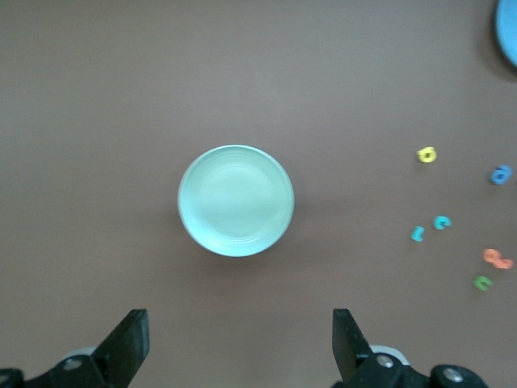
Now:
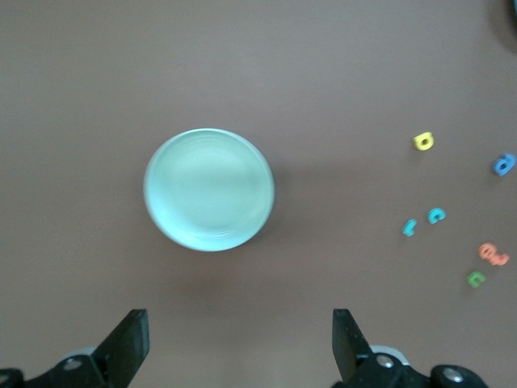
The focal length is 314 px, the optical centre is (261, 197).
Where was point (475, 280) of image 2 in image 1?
[481, 284]
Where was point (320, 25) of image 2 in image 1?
[332, 56]
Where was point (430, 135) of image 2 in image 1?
[432, 149]
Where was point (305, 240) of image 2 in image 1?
[322, 246]
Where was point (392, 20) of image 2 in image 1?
[394, 51]
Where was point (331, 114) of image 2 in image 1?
[344, 132]
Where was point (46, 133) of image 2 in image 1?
[92, 150]
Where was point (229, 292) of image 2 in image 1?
[251, 296]
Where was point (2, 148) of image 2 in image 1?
[52, 164]
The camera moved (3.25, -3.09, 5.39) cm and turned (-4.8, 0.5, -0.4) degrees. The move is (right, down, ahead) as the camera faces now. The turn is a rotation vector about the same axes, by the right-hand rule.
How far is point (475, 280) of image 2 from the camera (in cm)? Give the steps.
Match in image 1: (481, 284)
Lens distortion: small
Corrected for the turn = (481, 284) rotated by (4.8, -0.5, 0.4) degrees = (472, 257)
Parallax in y = 257 - 280 = -23 px
Pixels from centre = 257 - 197 = 60 px
Depth = (focal length * move down - pixels from centre * move ahead) / parallax = (314 * (-3.09) - 60 * 5.39) / (-23) = (-970.26 - 323.4) / (-23) = -1293.66 / (-23) = 56.2 cm
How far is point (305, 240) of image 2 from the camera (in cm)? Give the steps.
Match in image 1: (322, 246)
Lens distortion: small
Corrected for the turn = (322, 246) rotated by (4.8, -0.5, 0.4) degrees = (318, 220)
Parallax in y = 220 - 240 = -20 px
Pixels from centre = 220 - 197 = 23 px
Depth = (focal length * move down - pixels from centre * move ahead) / parallax = (314 * (-3.09) - 23 * 5.39) / (-20) = (-970.26 - 123.97) / (-20) = -1094.23 / (-20) = 54.7 cm
